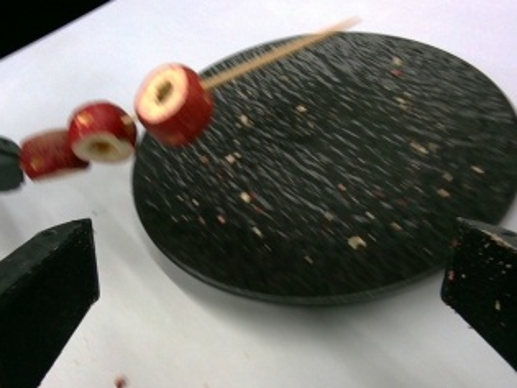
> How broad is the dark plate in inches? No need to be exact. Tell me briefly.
Just about 8 inches.
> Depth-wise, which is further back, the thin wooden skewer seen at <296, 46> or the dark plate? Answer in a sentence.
The thin wooden skewer is deeper.
